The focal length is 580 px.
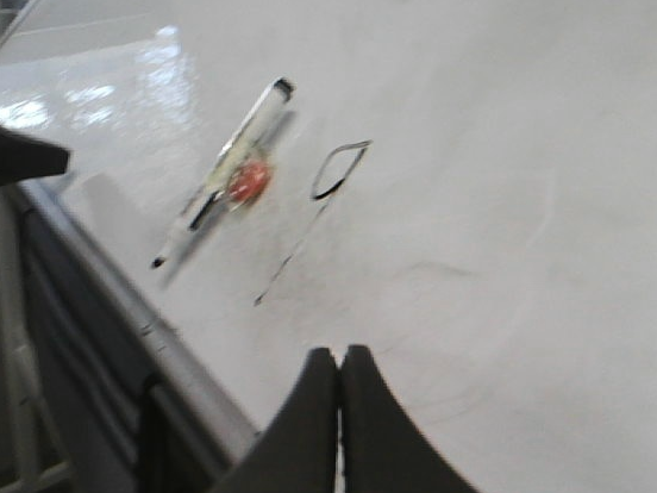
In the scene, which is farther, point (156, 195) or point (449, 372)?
point (156, 195)

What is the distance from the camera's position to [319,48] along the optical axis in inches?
15.66

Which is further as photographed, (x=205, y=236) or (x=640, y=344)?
(x=205, y=236)

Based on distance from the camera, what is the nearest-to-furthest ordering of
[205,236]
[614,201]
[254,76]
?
1. [614,201]
2. [205,236]
3. [254,76]

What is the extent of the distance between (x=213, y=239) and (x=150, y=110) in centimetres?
18.5

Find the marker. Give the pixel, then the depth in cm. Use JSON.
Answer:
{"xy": [223, 174], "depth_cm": 35.8}

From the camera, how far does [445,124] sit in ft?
0.999

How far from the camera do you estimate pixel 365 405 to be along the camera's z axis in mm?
88

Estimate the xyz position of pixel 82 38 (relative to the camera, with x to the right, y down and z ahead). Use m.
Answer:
(-0.275, -0.233, 0.657)

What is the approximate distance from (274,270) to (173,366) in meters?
0.078

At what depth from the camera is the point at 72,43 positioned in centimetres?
67.0

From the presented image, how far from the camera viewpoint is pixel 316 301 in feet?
0.990

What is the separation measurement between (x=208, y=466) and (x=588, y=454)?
18.2cm

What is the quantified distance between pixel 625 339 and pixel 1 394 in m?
1.202

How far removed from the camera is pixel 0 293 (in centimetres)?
102.6

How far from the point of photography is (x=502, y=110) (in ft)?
0.946

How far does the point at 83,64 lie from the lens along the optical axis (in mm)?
621

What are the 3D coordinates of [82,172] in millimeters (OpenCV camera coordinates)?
(-215, -65, 515)
